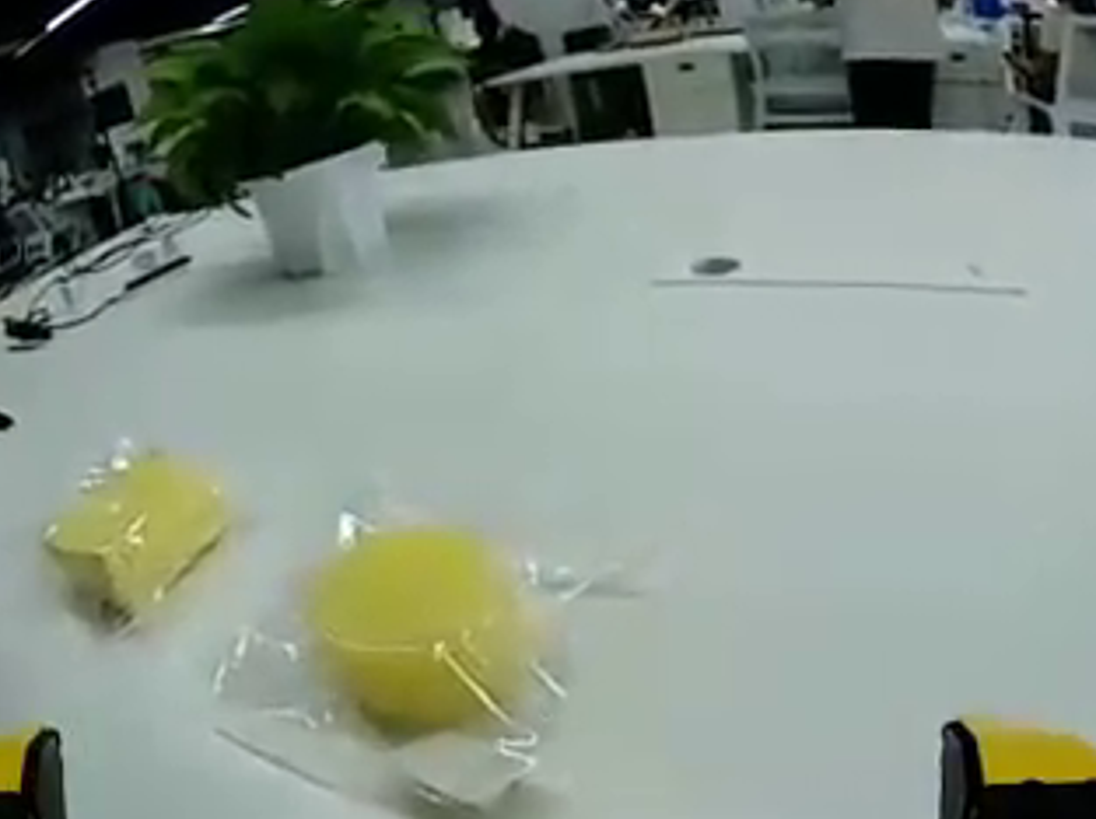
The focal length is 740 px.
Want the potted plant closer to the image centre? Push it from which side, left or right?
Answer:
left
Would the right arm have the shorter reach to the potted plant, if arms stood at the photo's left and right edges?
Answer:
no
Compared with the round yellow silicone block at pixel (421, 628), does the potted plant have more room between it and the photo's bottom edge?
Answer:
yes
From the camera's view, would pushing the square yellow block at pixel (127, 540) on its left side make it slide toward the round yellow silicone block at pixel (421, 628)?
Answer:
yes
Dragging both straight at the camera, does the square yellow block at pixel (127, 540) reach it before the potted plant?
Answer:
yes
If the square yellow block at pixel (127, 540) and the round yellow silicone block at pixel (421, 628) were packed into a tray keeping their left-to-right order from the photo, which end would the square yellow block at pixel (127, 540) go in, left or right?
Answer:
left
